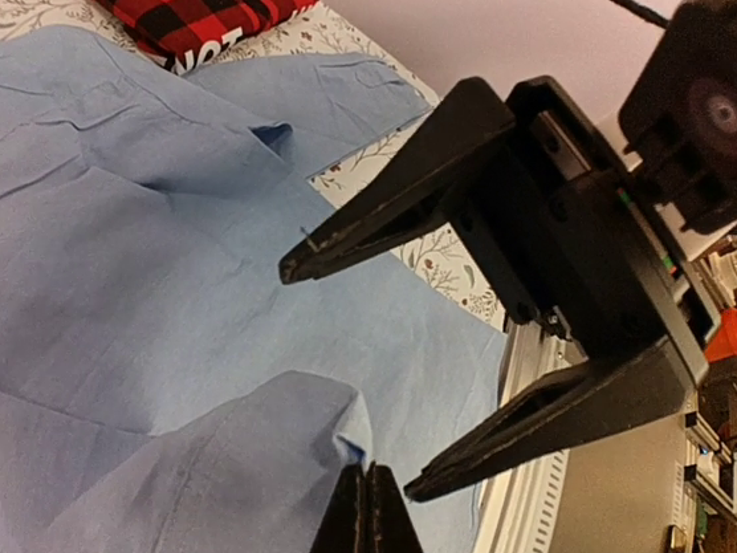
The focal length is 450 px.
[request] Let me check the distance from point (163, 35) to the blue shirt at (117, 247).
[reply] Roughly 0.213 m.
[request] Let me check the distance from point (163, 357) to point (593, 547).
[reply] Roughly 0.513 m.
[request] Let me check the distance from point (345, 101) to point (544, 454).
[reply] Roughly 0.467 m.
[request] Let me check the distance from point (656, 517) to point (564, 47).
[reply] Roughly 0.710 m.
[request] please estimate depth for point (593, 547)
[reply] 0.433 m from the camera.
